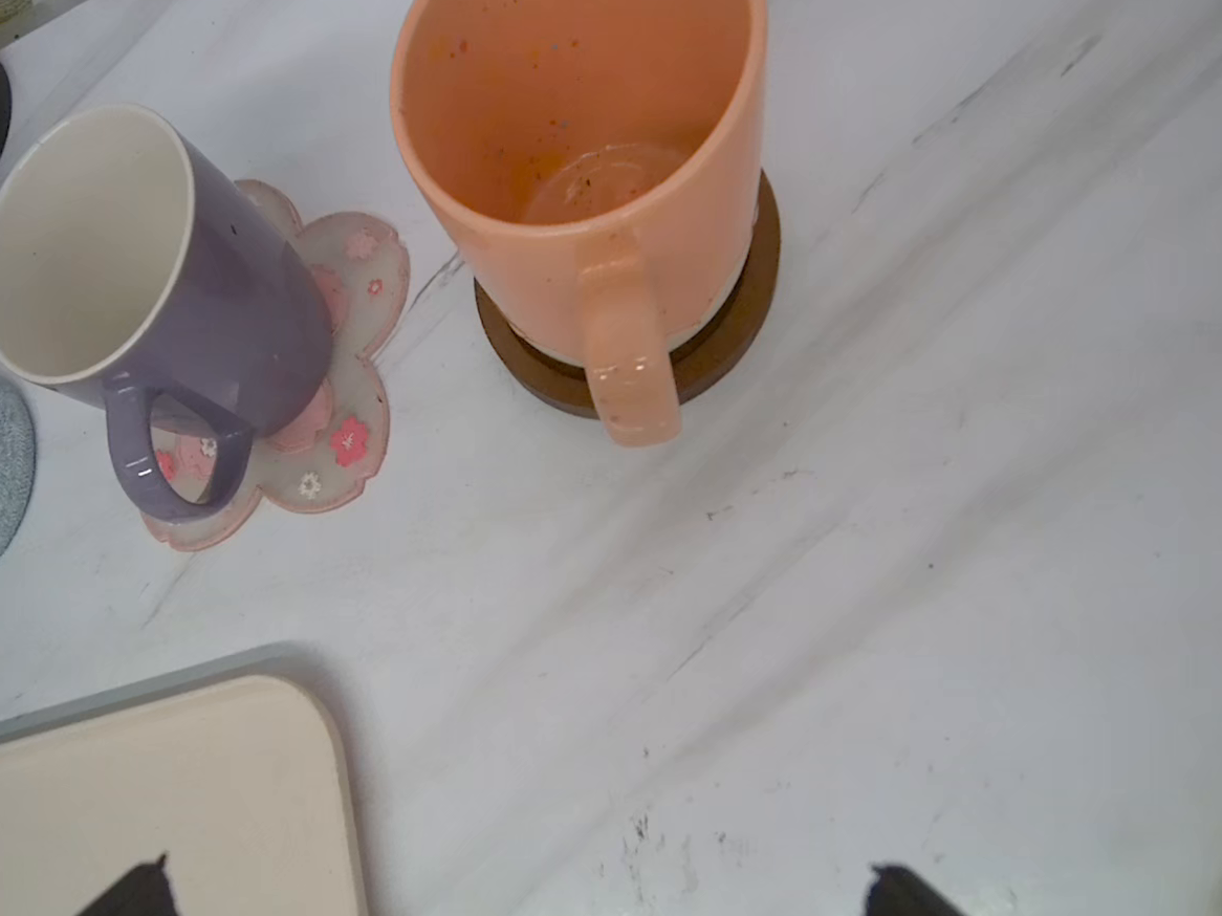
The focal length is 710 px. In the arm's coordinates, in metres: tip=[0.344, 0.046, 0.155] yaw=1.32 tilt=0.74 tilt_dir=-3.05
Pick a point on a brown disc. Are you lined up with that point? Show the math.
Brown disc: pixel (712, 351)
Spot straight below the gripper: (637, 777)
Gap right in the picture ~ 0.033 m
Gap up in the picture ~ 0.128 m
Picture right, in the arm's axes = (cos(yaw), sin(yaw)) = (cos(1.32), sin(1.32)) = (0.248, 0.969)
Picture up, in the arm's axes = (-sin(yaw), cos(yaw)) = (-0.969, 0.248)
Move = gap right * picture right + gap up * picture up = 0.033 * (0.248, 0.969) + 0.128 * (-0.969, 0.248) = (-0.116, 0.064) m
New position = tip + move = (0.344, 0.046) + (-0.116, 0.064) = (0.228, 0.110) m
Distance to move = sqrt((-0.116)**2 + 0.064**2) = 0.132 m
Lined up (within 0.02 m)? 0.132 >= 0.02, so no
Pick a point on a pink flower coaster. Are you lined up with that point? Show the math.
Pink flower coaster: pixel (313, 464)
Spot straight below the gripper: (637, 777)
Gap right in the picture ~ -0.123 m
Gap up in the picture ~ 0.109 m
Picture right, in the arm's axes = (cos(yaw), sin(yaw)) = (cos(1.32), sin(1.32)) = (0.248, 0.969)
Picture up, in the arm's axes = (-sin(yaw), cos(yaw)) = (-0.969, 0.248)
Move = gap right * picture right + gap up * picture up = -0.123 * (0.248, 0.969) + 0.109 * (-0.969, 0.248) = (-0.136, -0.092) m
New position = tip + move = (0.344, 0.046) + (-0.136, -0.092) = (0.208, -0.046) m
Distance to move = sqrt((-0.136)**2 + (-0.092)**2) = 0.164 m
Lined up (within 0.02 m)? 0.164 >= 0.02, so no
